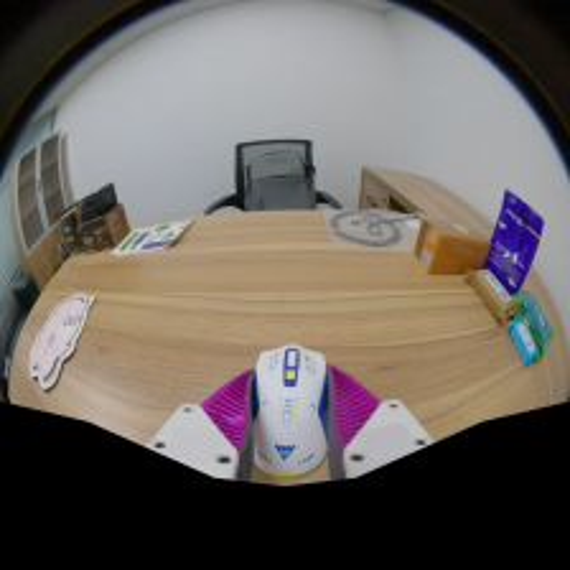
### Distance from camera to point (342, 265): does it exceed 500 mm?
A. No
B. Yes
A

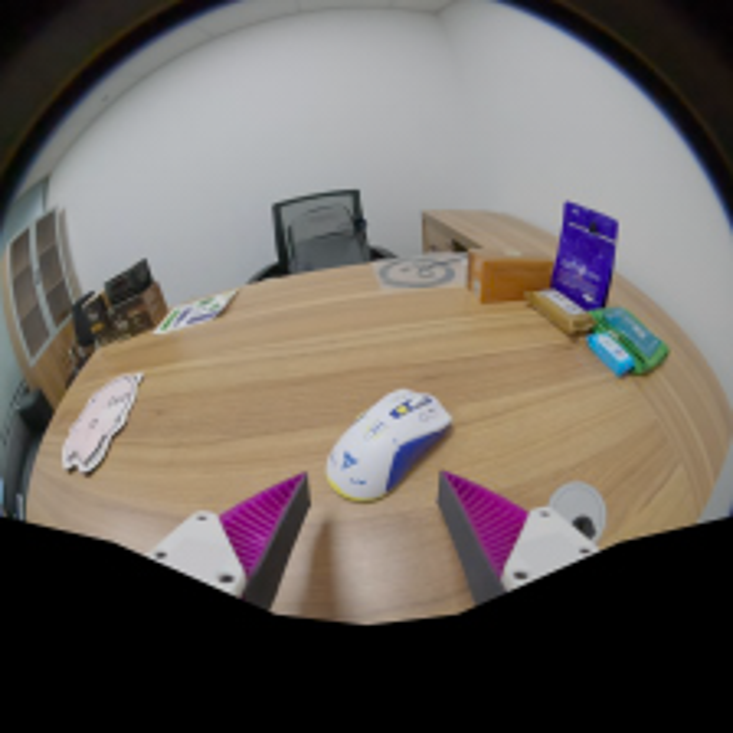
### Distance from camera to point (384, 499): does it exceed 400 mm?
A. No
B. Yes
A

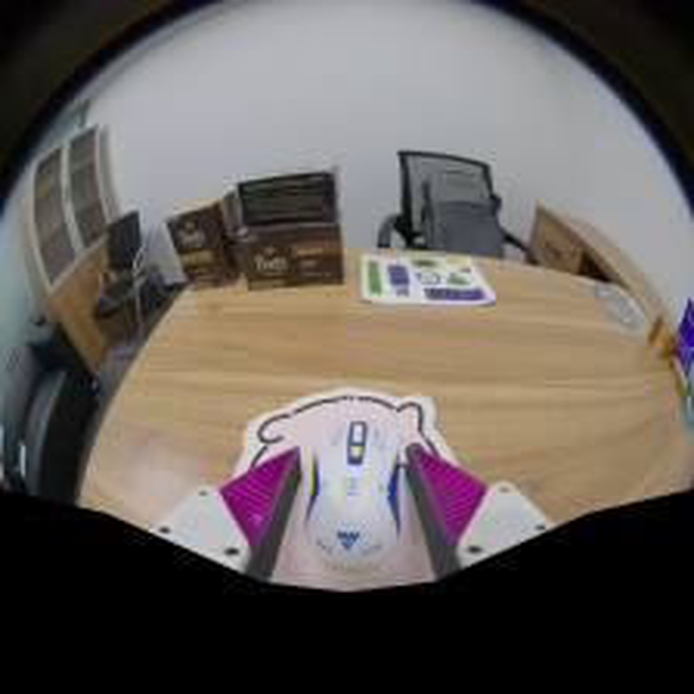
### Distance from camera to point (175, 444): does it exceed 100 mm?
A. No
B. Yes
B

